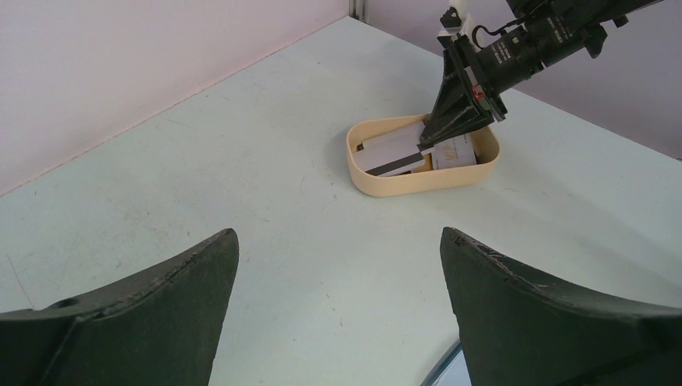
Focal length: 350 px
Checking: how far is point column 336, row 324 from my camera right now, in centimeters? Approximately 33.6 centimeters.
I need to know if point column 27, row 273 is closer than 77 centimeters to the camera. Yep
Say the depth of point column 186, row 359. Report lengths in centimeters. Roughly 10.0 centimeters from the viewpoint.
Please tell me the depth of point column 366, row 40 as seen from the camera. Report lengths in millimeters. Point column 366, row 40 sits about 661 millimeters away.
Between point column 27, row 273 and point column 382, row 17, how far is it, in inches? Approximately 28.7 inches.
